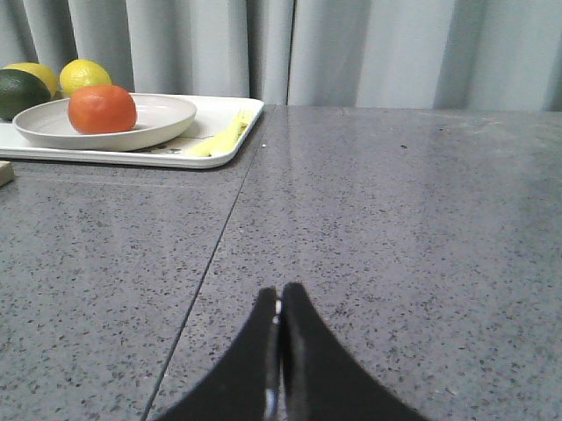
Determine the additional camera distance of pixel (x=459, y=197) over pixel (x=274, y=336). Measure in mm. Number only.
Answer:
293
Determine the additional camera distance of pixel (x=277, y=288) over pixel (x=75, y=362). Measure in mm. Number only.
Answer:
53
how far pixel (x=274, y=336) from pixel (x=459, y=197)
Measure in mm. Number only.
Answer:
335
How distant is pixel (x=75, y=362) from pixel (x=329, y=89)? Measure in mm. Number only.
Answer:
581
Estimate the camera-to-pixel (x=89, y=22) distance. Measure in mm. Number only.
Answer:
682
